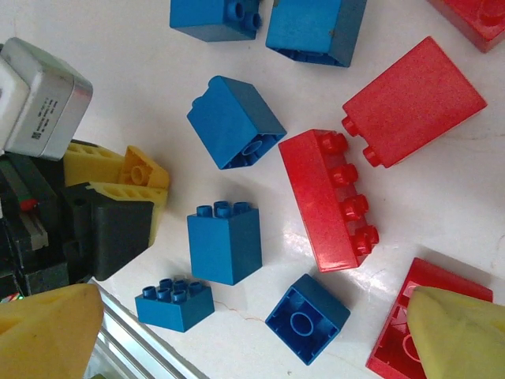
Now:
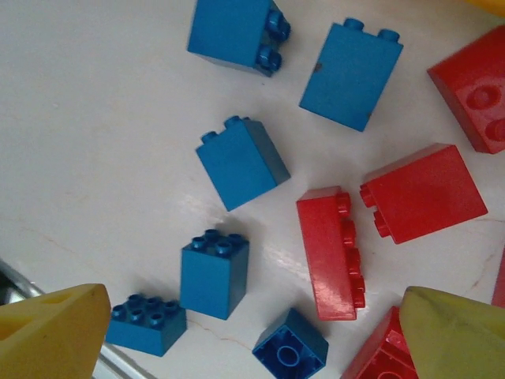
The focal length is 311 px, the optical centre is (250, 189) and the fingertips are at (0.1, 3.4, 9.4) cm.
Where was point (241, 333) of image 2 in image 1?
[264, 311]
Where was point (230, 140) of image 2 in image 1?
[213, 96]
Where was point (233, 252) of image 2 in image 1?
[235, 214]
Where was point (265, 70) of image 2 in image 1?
[243, 29]
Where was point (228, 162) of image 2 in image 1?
[214, 119]
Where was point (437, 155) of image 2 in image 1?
[412, 54]
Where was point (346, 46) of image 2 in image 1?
out of view
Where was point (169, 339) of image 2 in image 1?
[191, 316]
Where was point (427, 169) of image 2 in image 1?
[404, 72]
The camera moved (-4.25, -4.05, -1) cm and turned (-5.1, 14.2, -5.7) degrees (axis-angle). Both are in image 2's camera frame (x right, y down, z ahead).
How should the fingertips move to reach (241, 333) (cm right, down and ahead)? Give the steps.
In image 1: (264, 311)
Lens distortion: small
With the camera's turn undone = (264, 311) rotated by (5.1, -14.2, 5.7) degrees = (176, 279)
Disparity in x = 176 - 241 = -65 px
Pixels from centre = 176 - 250 = -74 px
Depth = (focal length · move right - pixels from centre · move ahead) / disparity = (311 · (-4.25) - (-74) · (-1)) / (-65) = (-1321.75 - 74) / (-65) = -1395.75 / (-65) = 21.5 cm
Right of the camera = (x - centre x) · depth / focal length = (241 - 250) · 21.5 / 311 = -0.6 cm
Down from the camera = (y - centre y) · depth / focal length = (333 - 189) · 21.5 / 311 = 10.0 cm
Offset = (right, down, depth) - fingertips = (-0.6, 10.0, 21.5) - (0.1, 3.4, 9.4) = (-0.7, 6.6, 12.1) cm
Between the fingers? no
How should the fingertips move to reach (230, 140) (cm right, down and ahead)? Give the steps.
In image 1: (213, 96)
Lens distortion: small
With the camera's turn undone = (213, 96) rotated by (5.1, -14.2, 5.7) degrees = (140, 50)
Disparity in x = 140 - 230 = -90 px
Pixels from centre = 140 - 250 = -110 px
Depth = (focal length · move right - pixels from centre · move ahead) / disparity = (311 · (-4.25) - (-110) · (-1)) / (-90) = (-1321.75 - 110) / (-90) = -1431.75 / (-90) = 15.9 cm
Right of the camera = (x - centre x) · depth / focal length = (230 - 250) · 15.9 / 311 = -1.0 cm
Down from the camera = (y - centre y) · depth / focal length = (140 - 189) · 15.9 / 311 = -2.5 cm
Offset = (right, down, depth) - fingertips = (-1.0, -2.5, 15.9) - (0.1, 3.4, 9.4) = (-1.1, -5.9, 6.5) cm
Between the fingers? no
